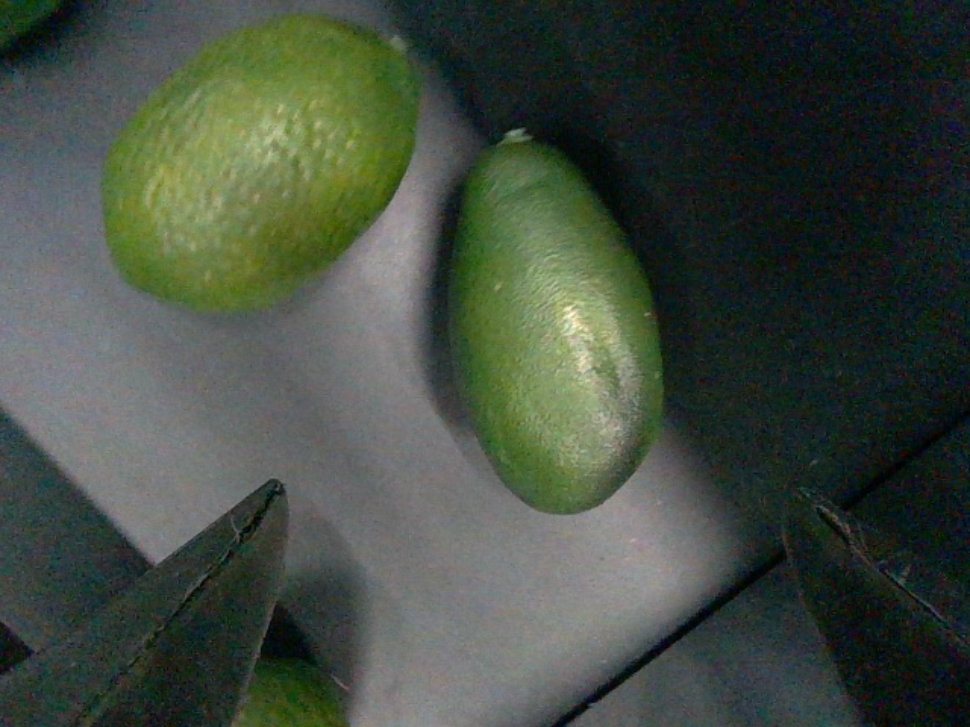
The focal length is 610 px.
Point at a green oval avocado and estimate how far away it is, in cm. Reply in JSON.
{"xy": [553, 326], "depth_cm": 13.7}
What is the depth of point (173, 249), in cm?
12.1
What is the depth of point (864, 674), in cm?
8.3
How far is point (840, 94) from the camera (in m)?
0.190
